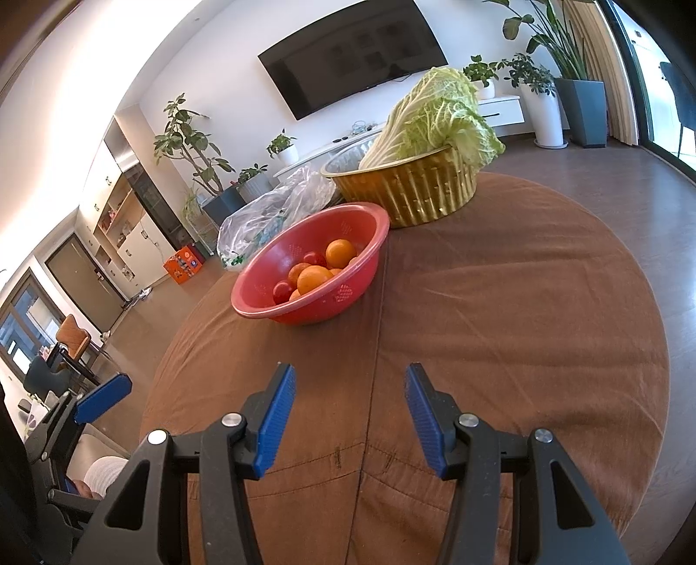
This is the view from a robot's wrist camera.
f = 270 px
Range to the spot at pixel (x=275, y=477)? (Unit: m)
0.164 m

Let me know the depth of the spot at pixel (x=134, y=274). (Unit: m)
3.474 m

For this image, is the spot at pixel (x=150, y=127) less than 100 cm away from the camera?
no

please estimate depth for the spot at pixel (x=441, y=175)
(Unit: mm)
278 mm

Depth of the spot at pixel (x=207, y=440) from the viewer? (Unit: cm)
6.4 cm

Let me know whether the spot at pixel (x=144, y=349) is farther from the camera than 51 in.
yes

